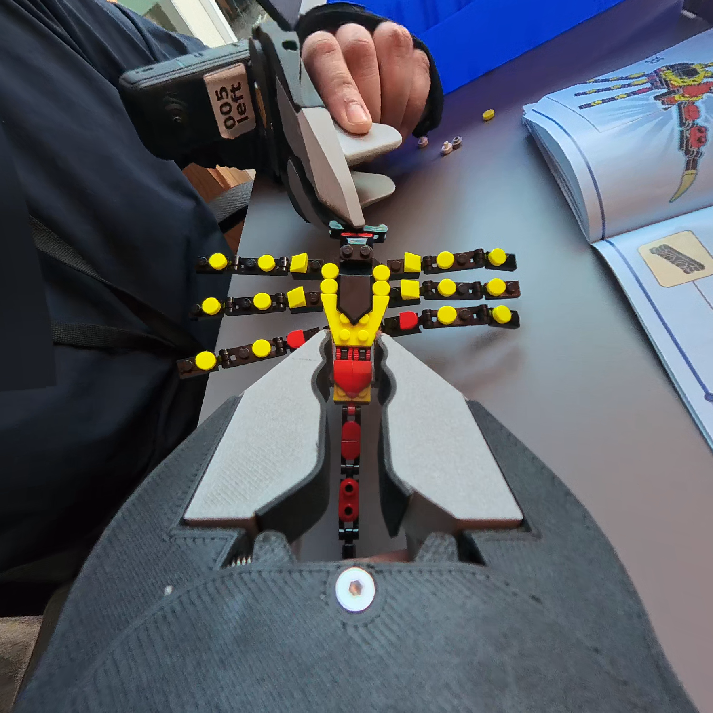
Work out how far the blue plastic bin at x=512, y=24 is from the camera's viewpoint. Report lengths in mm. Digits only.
265

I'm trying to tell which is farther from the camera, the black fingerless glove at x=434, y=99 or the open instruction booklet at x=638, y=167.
black fingerless glove

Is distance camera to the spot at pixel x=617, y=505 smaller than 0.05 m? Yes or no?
no

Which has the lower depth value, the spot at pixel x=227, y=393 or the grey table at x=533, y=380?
grey table at x=533, y=380

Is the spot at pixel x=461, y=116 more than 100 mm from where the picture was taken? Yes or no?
yes

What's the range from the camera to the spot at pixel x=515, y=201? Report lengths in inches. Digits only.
8

